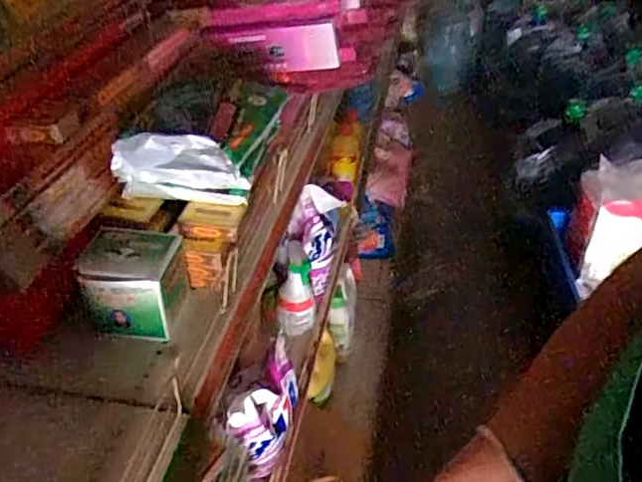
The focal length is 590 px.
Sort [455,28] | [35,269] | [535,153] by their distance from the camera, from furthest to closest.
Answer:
[455,28]
[535,153]
[35,269]

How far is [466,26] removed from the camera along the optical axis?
8.209 ft

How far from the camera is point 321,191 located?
3.524 ft

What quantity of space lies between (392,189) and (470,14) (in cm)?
128.5

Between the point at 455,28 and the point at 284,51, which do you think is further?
the point at 455,28

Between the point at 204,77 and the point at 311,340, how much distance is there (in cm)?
52.9

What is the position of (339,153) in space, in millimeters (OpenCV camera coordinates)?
(42, -193, 1308)

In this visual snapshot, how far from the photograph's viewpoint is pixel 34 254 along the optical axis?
1.753 feet

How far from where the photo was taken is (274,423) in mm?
812

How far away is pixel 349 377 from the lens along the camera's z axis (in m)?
1.466

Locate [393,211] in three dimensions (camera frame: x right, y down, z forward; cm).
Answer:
(21.8, -8.8, 176.0)

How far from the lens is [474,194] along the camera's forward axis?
1.927 m

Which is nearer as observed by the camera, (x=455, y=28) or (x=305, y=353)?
(x=305, y=353)

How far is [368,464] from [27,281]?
109.0 cm

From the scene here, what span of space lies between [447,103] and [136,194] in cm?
137.4

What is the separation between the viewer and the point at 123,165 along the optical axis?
60.4 centimetres

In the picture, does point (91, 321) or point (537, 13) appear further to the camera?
point (537, 13)

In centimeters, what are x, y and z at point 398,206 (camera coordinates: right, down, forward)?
(23.4, -10.3, 176.9)

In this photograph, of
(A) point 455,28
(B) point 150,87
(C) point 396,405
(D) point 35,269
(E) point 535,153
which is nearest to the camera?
(D) point 35,269

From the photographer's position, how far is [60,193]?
60.0 cm

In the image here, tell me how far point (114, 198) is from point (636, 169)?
1266 mm

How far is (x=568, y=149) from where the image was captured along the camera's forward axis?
6.133 feet

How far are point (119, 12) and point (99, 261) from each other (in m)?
0.305
